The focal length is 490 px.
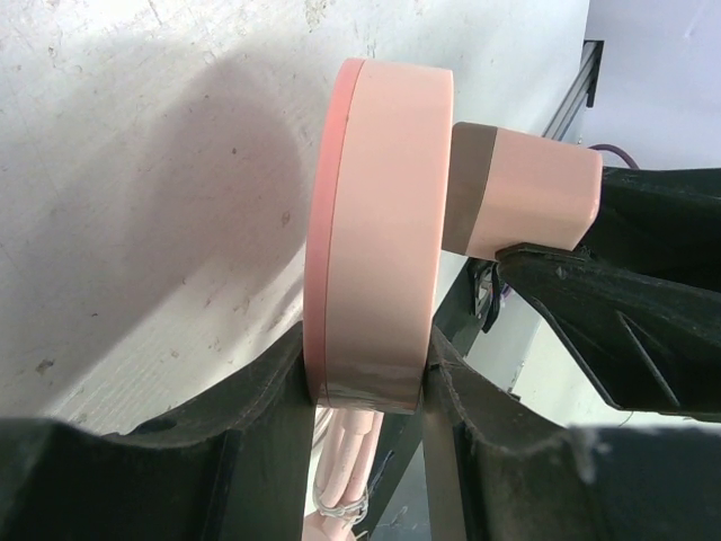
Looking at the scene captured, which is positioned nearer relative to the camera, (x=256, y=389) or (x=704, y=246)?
(x=256, y=389)

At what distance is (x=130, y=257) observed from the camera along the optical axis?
0.140 m

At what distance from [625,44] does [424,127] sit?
24.89 inches

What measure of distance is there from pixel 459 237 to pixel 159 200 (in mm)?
90

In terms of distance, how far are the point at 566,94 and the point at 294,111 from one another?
1.569ft

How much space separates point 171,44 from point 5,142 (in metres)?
0.048

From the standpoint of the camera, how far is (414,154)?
0.341ft

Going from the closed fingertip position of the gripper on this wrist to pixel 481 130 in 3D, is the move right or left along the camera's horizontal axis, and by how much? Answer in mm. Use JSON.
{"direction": "right", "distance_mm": 33}

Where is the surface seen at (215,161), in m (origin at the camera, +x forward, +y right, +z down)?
(0.156, -0.045, -0.034)

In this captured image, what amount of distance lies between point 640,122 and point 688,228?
0.583 metres

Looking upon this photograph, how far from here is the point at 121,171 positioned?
130mm

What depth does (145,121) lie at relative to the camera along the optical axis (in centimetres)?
13.2

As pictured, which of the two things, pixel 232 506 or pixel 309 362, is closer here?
pixel 232 506

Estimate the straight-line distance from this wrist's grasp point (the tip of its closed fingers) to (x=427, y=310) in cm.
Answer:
4.8

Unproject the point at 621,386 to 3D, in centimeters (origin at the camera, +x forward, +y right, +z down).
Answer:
(17.0, 9.4, 4.2)

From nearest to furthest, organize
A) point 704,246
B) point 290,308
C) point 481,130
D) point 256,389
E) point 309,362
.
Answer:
point 256,389 → point 309,362 → point 481,130 → point 704,246 → point 290,308

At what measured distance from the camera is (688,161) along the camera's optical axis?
0.640 meters

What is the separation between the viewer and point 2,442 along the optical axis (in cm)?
3.4

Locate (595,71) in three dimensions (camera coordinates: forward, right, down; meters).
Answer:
(0.632, 0.313, -0.265)

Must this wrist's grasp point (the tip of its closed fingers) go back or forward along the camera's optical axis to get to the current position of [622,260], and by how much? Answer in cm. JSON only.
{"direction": "forward", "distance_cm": 4.0}

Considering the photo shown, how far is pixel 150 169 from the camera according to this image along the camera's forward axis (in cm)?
13.7

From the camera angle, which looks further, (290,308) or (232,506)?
(290,308)

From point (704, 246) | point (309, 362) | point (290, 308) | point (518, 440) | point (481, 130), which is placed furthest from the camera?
point (290, 308)

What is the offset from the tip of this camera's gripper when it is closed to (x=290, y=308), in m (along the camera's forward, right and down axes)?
(0.065, -0.033, -0.002)

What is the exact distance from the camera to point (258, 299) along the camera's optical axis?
194 millimetres

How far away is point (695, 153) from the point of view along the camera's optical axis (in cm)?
62.8

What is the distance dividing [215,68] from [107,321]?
7.9 centimetres
